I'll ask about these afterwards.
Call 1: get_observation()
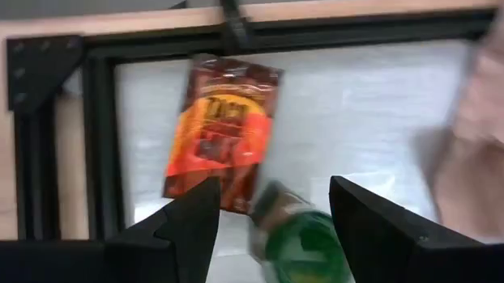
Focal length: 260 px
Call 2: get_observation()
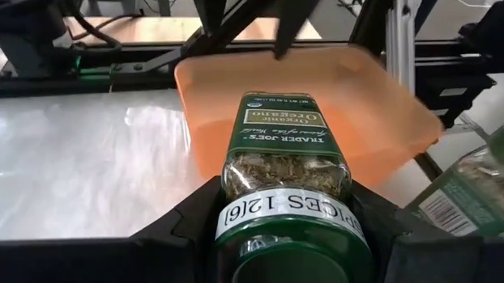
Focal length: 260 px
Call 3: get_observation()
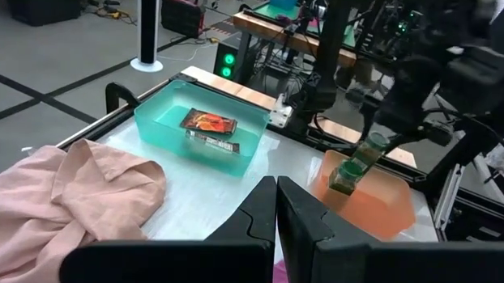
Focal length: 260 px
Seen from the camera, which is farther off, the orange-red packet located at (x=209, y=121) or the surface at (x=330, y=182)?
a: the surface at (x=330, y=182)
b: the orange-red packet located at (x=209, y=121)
b
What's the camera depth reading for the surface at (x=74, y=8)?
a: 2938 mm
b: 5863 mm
a
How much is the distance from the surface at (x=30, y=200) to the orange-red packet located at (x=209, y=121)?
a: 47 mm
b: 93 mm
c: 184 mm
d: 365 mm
d
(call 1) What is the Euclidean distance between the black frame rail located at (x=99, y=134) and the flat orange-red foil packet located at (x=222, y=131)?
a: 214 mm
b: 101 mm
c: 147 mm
b
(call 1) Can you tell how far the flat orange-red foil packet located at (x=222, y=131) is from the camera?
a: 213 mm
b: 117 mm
a
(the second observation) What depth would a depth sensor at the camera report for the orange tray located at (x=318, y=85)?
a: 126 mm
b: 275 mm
b
